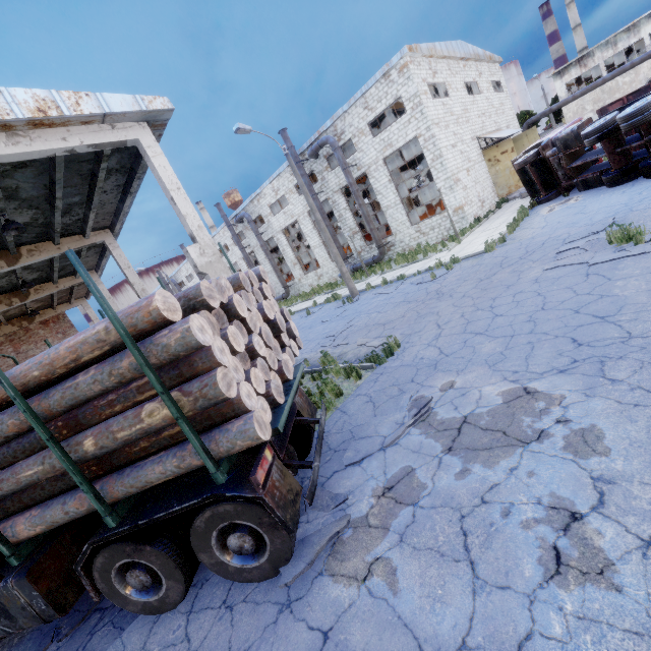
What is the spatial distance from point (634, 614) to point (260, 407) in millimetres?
3440

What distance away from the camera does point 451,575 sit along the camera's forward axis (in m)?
3.13

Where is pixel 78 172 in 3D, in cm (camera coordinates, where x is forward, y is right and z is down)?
(891, -676, -419)

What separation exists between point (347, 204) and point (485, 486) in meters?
25.9

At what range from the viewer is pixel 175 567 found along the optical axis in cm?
411

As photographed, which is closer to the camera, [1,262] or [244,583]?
[244,583]

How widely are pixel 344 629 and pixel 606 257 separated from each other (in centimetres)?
915

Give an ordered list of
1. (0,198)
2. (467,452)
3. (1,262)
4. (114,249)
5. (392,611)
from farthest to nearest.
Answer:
1. (114,249)
2. (1,262)
3. (0,198)
4. (467,452)
5. (392,611)

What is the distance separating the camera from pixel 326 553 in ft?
13.2

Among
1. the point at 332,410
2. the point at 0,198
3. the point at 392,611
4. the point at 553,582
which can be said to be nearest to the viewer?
the point at 553,582

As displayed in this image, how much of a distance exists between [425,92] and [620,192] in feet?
43.1

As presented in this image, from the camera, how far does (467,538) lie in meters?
3.38

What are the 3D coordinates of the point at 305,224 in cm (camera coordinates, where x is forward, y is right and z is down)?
(3070, -187, -955)

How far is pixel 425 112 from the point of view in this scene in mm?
19938

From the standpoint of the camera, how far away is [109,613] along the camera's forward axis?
15.9 feet

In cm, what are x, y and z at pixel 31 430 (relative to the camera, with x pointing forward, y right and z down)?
(363, -328, 117)

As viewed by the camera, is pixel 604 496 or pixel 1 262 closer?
pixel 604 496

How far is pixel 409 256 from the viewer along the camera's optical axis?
2188 cm

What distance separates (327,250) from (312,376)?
2290 cm

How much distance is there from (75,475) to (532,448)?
17.0 ft

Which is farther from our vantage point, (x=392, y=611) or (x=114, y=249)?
(x=114, y=249)

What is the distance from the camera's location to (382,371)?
800 centimetres

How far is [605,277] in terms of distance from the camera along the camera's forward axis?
7043 mm
